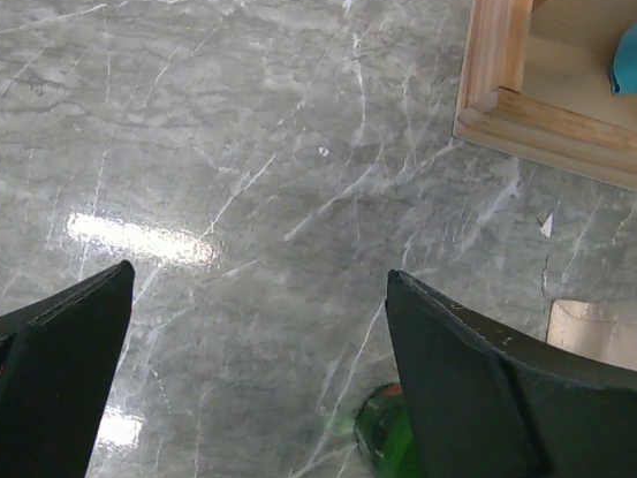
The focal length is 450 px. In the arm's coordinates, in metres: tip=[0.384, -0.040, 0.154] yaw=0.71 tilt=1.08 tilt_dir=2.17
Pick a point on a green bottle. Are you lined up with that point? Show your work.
Green bottle: pixel (381, 424)
Spot straight below the gripper: (225, 294)
Error right in the image ~ 0.088 m
Error up in the image ~ -0.072 m
Image right, in the arm's axes = (cos(yaw), sin(yaw)) = (cos(0.71), sin(0.71)) = (0.758, 0.652)
Image up, in the arm's axes = (-sin(yaw), cos(yaw)) = (-0.652, 0.758)
Move = error right * image right + error up * image up = 0.088 * (0.758, 0.652) + (-0.072) * (-0.652, 0.758) = (0.114, 0.003) m
New position = tip + move = (0.384, -0.040) + (0.114, 0.003) = (0.498, -0.037) m
Length of the move = sqrt(0.114**2 + 0.003**2) = 0.114 m
Lined up (within 0.02 m)? 0.114 >= 0.02, so no
